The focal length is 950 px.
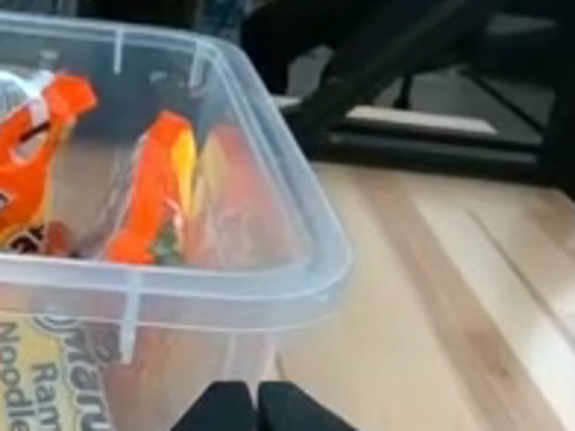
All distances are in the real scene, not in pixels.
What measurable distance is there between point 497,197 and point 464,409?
352 mm

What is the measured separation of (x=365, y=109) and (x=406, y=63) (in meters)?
0.11

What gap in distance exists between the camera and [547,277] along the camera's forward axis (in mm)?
646

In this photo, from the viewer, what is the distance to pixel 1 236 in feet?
1.08

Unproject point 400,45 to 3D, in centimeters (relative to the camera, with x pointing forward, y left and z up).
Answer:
(79.5, -8.8, 13.7)

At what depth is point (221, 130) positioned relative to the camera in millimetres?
361

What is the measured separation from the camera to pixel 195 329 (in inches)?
7.85

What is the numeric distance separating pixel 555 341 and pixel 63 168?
11.81 inches

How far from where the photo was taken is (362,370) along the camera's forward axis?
0.48 metres

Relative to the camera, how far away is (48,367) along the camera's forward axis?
0.21 m

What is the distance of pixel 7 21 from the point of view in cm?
40.8

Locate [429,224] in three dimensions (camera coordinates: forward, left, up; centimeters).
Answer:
(71.1, -10.0, -0.7)

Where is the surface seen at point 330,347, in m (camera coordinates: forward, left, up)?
(0.498, -0.020, -0.069)

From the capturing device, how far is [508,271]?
0.65 meters

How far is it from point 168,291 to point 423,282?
41.9cm

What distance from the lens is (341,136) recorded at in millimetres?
818
